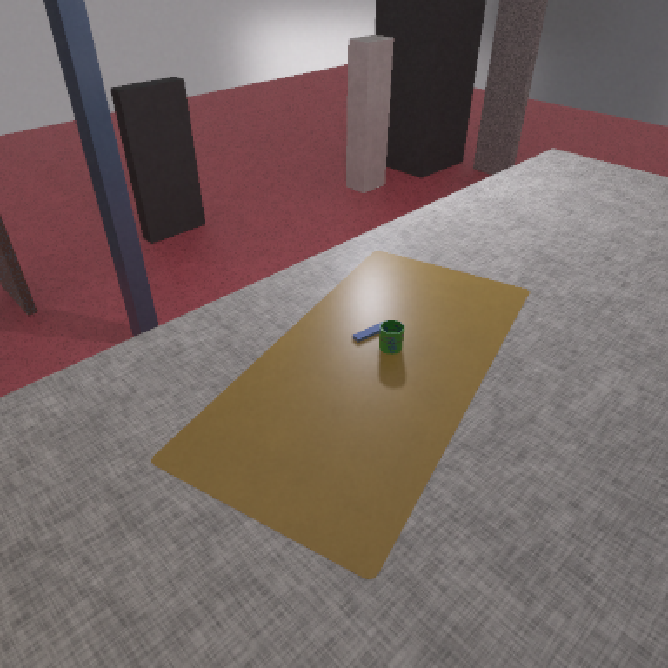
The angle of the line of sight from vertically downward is 53°.
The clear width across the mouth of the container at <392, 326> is 3.4 cm.
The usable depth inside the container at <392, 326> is 3.8 cm.
